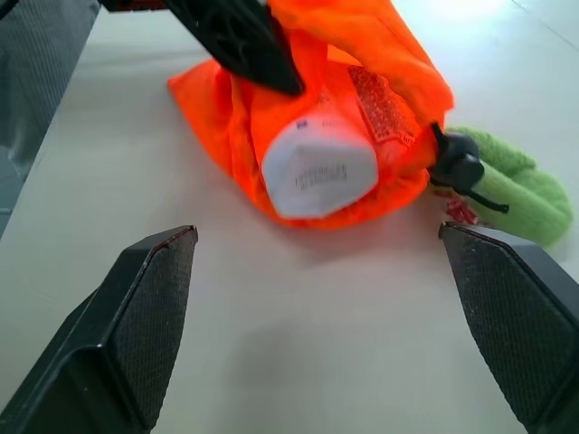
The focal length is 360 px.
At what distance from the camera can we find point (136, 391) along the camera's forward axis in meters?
0.06

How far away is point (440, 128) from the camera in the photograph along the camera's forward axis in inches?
5.13

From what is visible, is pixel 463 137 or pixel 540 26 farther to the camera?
pixel 540 26

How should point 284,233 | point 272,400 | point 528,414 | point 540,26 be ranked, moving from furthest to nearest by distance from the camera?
point 540,26
point 284,233
point 272,400
point 528,414

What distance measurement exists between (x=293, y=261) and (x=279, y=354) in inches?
1.71

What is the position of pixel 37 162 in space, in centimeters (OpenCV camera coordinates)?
(-13.7, -3.0, 19.5)

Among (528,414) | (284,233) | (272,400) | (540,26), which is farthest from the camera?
(540,26)

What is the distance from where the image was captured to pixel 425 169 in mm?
143

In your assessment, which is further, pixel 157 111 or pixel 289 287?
pixel 157 111

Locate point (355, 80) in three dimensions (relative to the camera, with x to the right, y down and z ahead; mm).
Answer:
(31, -59, 155)

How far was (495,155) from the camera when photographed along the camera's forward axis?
0.570 feet

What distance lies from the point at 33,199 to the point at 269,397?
0.502 ft

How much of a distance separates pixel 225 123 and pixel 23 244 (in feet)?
0.35

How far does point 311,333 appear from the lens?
0.13 metres

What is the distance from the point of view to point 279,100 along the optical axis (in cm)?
14.7

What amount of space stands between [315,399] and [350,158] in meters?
0.08

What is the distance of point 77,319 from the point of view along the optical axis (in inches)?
2.38

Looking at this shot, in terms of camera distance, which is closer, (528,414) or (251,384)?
(528,414)

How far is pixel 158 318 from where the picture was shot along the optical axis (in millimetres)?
72

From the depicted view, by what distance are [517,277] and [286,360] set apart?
0.253 feet

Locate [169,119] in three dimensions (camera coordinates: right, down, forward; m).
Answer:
(-0.071, -0.059, 0.217)

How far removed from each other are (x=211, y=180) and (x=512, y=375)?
15.0cm

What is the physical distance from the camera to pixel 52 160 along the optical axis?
19.5 cm
